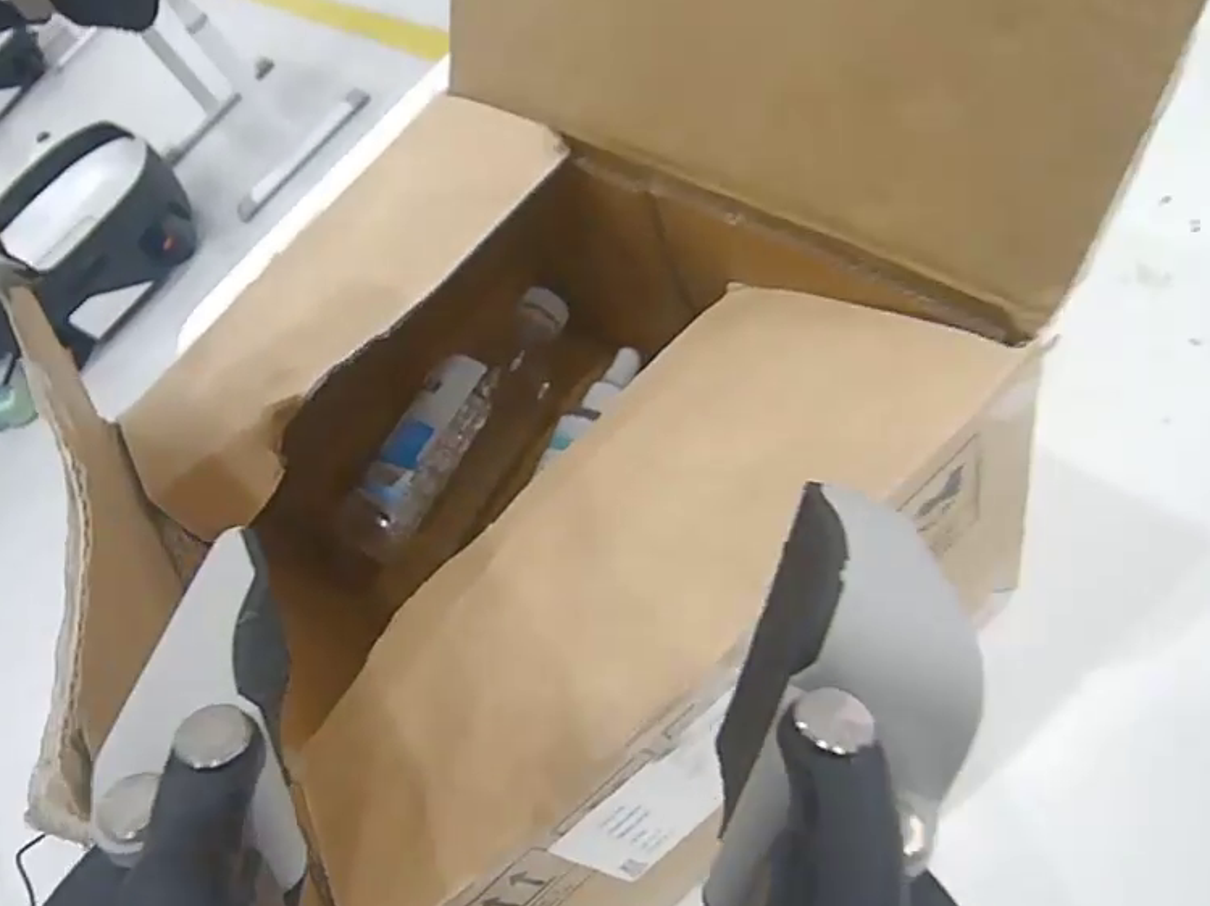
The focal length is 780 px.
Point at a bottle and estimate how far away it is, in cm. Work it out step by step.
Position in the image: (458, 398)
Edge pixels: (343, 539), (562, 301)
Size in the image = sqrt((562 - 343)^2 + (539 - 301)^2) = 323 px
Physical size: about 17.9 cm
Depth = focal length * physical size / size in the image = 780 * 17.9 / 323 = 43.2 cm
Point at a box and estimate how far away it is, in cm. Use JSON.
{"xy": [823, 33], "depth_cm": 21.2}
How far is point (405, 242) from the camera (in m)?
0.321
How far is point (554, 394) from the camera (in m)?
0.437
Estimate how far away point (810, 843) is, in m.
0.070
